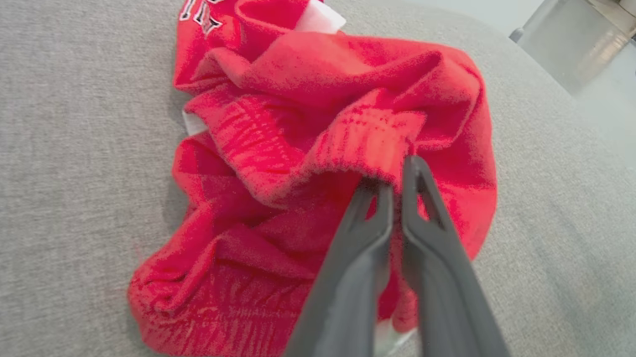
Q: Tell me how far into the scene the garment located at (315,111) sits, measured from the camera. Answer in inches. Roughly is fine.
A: About 6 inches.
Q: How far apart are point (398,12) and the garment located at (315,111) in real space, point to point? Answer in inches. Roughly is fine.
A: About 14 inches.
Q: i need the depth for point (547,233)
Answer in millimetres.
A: About 290 millimetres.
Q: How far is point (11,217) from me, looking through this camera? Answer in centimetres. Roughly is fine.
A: About 16 centimetres.
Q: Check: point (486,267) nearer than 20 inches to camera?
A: Yes.
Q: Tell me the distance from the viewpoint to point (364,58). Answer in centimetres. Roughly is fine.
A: About 13 centimetres.
